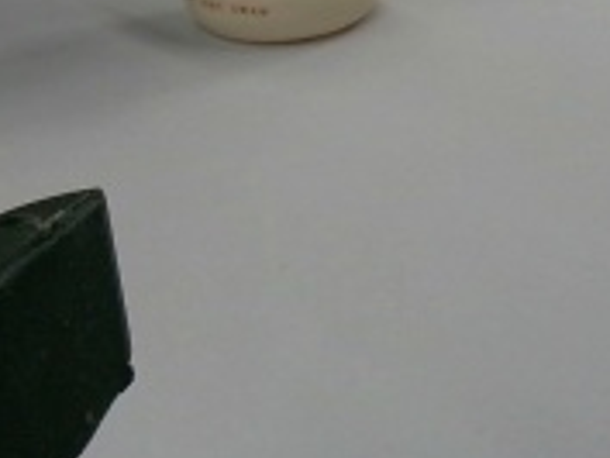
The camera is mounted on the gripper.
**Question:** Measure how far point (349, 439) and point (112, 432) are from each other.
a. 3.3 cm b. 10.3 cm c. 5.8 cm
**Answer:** c

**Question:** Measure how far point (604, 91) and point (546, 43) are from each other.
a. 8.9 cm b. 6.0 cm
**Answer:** b

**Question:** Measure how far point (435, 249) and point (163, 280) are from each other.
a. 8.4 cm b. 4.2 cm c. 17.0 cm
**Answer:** a

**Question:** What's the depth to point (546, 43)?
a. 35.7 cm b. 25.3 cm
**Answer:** a

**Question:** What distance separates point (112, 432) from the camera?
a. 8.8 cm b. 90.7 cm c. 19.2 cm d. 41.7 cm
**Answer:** c

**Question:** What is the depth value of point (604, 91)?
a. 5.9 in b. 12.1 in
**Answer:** b

